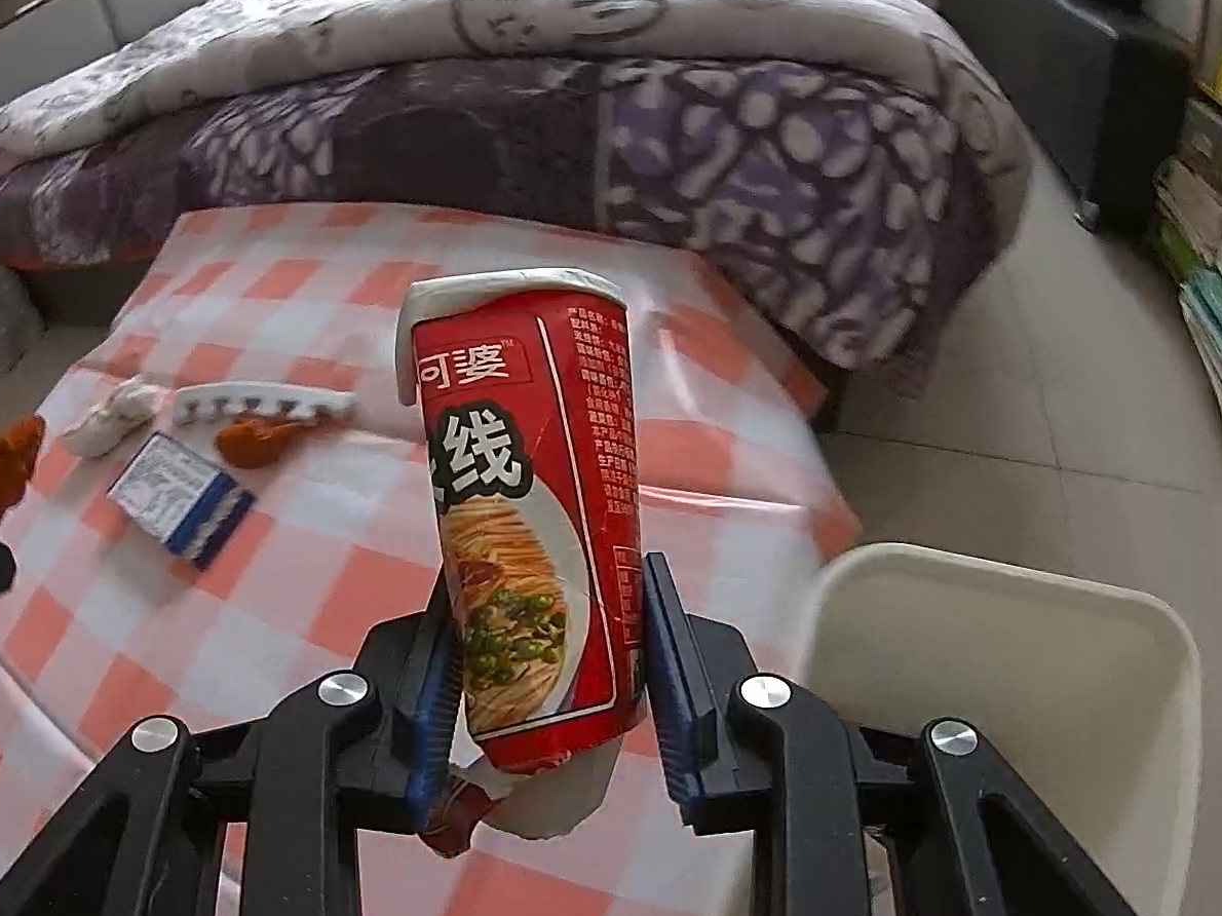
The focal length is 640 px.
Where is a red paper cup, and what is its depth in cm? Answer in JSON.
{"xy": [534, 507], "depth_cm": 9.6}
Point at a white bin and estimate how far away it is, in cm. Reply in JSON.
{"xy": [1012, 631], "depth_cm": 24.1}
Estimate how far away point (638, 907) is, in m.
0.178
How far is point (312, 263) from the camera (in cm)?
49.2
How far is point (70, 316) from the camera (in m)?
1.089
